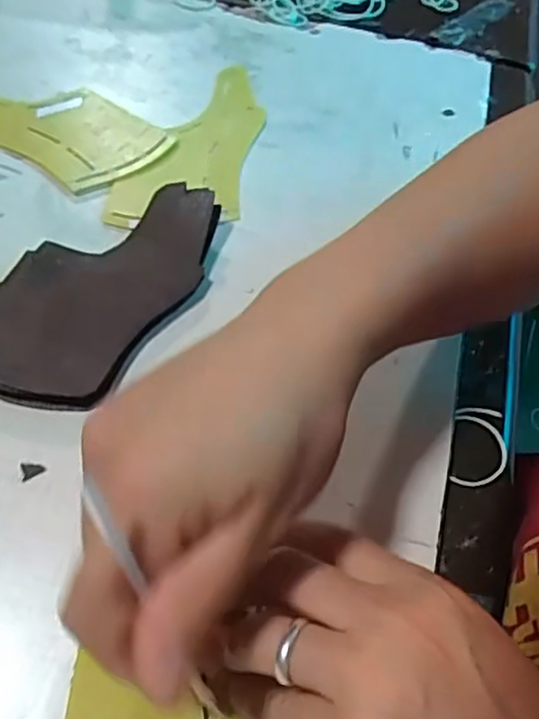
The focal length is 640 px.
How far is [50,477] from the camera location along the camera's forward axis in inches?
10.94

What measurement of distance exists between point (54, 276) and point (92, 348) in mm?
47

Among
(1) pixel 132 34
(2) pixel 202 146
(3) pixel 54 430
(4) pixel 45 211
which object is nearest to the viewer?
(3) pixel 54 430

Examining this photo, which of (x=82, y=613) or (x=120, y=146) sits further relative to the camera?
(x=120, y=146)

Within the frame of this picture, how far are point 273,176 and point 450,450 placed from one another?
0.637 ft

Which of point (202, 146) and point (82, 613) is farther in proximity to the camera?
point (202, 146)

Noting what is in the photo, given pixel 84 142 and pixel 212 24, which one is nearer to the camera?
pixel 84 142

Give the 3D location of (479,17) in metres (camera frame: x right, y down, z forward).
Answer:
(0.159, -0.259, 0.520)

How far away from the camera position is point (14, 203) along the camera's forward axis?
1.200ft

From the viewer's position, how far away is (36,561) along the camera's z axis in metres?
0.259

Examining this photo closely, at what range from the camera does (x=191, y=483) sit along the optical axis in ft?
0.552

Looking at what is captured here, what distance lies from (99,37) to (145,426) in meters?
0.376

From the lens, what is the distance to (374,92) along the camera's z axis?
1.478ft

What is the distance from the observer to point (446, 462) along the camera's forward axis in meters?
0.305

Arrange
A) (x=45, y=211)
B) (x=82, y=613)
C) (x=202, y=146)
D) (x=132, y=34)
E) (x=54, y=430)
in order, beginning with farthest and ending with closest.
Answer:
1. (x=132, y=34)
2. (x=202, y=146)
3. (x=45, y=211)
4. (x=54, y=430)
5. (x=82, y=613)

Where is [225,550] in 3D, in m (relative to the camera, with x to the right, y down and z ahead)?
(-0.012, 0.053, 0.171)

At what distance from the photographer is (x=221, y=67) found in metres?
0.458

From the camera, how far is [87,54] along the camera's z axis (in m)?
0.444

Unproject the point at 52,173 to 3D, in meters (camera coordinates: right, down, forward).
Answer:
(-0.128, -0.108, 0.379)

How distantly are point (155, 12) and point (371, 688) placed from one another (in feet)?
1.546

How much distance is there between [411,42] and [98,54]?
8.76 inches

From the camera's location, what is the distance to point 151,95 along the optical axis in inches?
16.73

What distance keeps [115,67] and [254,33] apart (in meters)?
0.104
